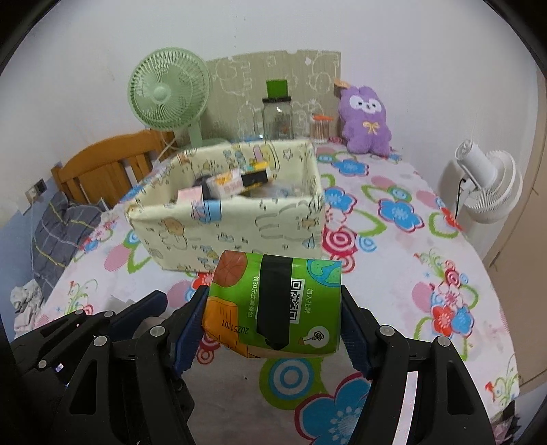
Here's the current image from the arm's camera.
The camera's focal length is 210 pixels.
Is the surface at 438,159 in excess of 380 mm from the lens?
yes

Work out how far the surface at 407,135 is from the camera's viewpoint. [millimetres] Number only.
541

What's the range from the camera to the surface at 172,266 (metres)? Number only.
0.226

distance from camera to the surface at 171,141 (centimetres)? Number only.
61.7

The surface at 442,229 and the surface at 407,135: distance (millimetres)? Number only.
470

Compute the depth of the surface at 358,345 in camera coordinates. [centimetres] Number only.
7.3

